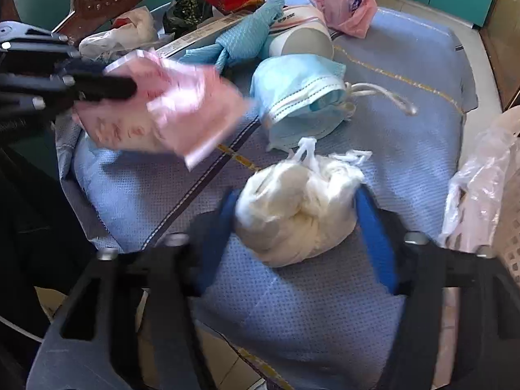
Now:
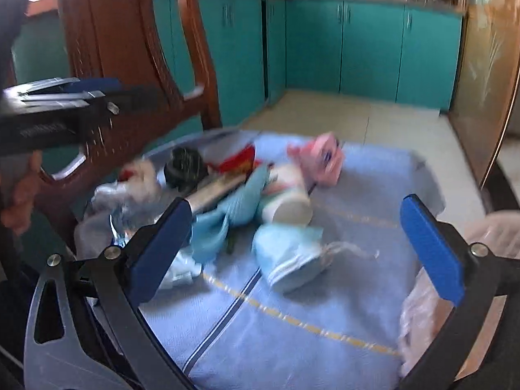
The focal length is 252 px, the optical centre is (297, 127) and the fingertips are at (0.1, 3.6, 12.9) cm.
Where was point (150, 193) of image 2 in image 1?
[142, 39]
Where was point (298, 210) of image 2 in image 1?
[316, 39]
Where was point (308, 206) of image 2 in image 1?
[328, 40]
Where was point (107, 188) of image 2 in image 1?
[93, 37]
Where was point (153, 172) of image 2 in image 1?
[150, 19]
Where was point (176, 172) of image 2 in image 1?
[177, 20]
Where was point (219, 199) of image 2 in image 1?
[219, 34]
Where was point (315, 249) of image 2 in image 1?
[334, 82]
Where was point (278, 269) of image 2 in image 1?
[281, 105]
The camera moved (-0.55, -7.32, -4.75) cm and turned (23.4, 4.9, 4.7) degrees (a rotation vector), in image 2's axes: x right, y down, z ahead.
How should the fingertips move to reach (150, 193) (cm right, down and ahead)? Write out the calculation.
Same point in image 1: (142, 39)
Lens distortion: too large to triangulate
Estimated depth ≈ 28.0 cm
Right of the camera ≈ -19.2 cm
Down from the camera ≈ 8.7 cm
From the fingertips = (right, down, depth) - fingertips = (-19.2, 8.7, 28.0) - (0.1, 3.6, 12.9) = (-19.3, 5.1, 15.1) cm
Is that point where the fingertips would close? no
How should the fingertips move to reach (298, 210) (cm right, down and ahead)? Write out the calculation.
Same point in image 1: (316, 39)
Lens distortion: too large to triangulate
Estimated depth ≈ 26.3 cm
Right of the camera ≈ 0.1 cm
Down from the camera ≈ 9.0 cm
From the fingertips = (right, down, depth) - fingertips = (0.1, 9.0, 26.3) - (0.1, 3.6, 12.9) = (0.0, 5.4, 13.4) cm
Is that point where the fingertips would close? no
